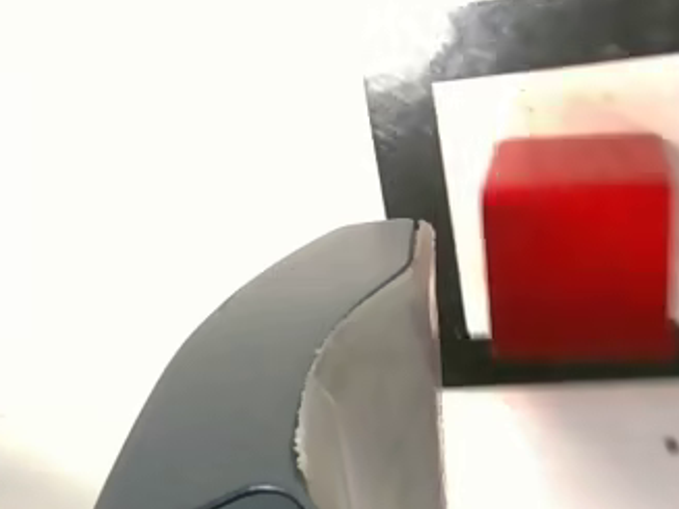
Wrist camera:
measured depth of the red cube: 0.170 meters
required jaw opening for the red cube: 0.039 meters
